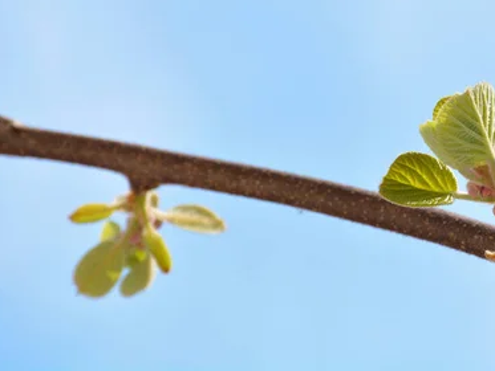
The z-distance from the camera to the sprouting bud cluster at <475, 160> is 36 cm.
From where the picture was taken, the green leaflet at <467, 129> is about 36 cm away.
